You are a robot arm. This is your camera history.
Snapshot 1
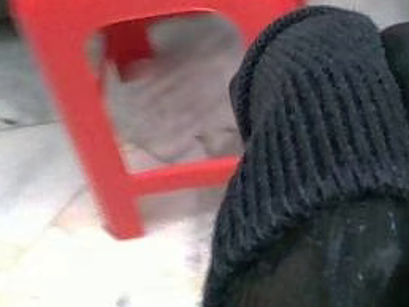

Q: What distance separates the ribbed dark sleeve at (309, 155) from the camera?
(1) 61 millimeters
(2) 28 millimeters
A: (1) 61 millimeters
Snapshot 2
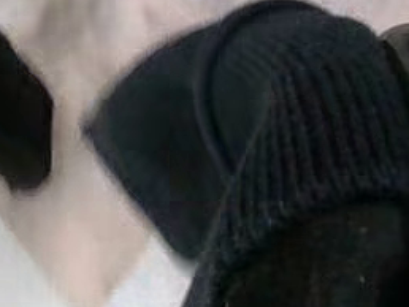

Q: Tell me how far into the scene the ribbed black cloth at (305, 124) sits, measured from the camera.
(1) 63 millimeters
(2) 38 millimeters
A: (1) 63 millimeters
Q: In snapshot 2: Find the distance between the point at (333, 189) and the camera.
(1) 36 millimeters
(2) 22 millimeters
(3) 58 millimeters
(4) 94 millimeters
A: (3) 58 millimeters
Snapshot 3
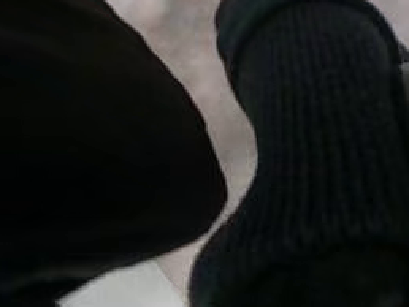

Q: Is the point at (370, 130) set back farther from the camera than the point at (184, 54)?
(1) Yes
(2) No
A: (2) No
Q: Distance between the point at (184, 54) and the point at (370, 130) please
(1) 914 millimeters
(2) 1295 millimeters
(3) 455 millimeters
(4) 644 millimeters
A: (4) 644 millimeters
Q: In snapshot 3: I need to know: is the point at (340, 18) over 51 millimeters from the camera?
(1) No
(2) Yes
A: (2) Yes
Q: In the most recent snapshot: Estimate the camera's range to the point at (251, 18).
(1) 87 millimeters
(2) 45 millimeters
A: (1) 87 millimeters
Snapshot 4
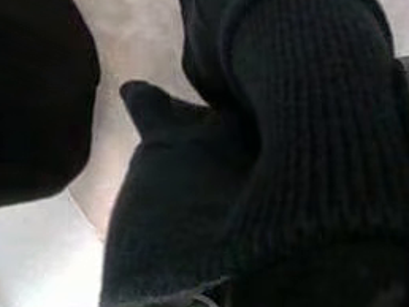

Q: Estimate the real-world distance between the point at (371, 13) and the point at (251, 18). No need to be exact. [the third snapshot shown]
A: 18 millimeters
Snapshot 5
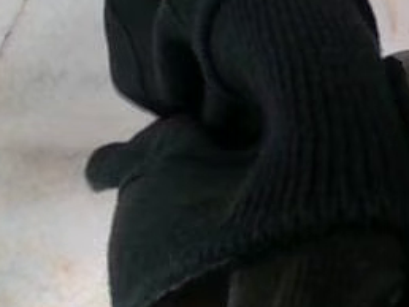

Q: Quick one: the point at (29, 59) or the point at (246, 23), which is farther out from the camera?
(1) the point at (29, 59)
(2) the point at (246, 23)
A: (1) the point at (29, 59)
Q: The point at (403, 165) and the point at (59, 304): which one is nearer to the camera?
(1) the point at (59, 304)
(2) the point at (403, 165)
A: (2) the point at (403, 165)
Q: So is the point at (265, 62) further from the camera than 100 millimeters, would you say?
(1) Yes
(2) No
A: (2) No
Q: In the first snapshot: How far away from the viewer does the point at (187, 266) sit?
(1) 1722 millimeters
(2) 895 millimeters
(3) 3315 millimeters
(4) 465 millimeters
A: (2) 895 millimeters
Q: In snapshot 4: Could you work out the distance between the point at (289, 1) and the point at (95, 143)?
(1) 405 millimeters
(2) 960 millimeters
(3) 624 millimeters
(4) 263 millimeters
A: (3) 624 millimeters
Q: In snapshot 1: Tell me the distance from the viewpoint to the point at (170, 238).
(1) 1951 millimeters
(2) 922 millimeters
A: (2) 922 millimeters
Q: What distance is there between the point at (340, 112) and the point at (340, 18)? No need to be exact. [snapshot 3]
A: 17 millimeters
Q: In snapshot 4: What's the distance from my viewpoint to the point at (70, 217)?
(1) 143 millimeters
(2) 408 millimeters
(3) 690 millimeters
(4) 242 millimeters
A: (3) 690 millimeters
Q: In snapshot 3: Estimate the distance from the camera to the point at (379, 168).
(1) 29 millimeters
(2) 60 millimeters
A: (2) 60 millimeters
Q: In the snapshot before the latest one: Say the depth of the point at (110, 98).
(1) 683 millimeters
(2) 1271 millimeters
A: (1) 683 millimeters
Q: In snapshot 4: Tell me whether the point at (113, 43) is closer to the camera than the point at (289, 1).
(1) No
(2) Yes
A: (1) No
